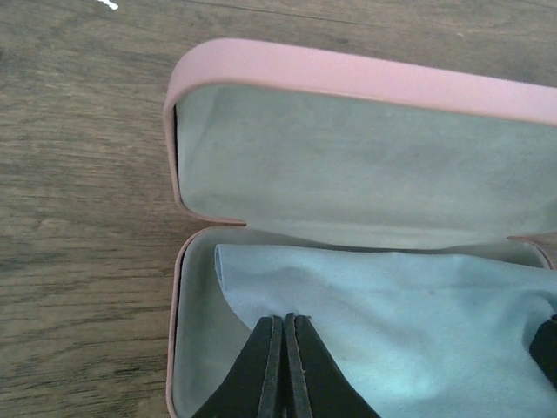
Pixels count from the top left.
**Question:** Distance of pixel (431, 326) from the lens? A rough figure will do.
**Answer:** Around 12 centimeters

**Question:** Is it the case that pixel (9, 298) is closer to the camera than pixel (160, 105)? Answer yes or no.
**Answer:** Yes

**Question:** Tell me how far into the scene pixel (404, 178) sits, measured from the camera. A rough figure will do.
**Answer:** Around 12 centimeters

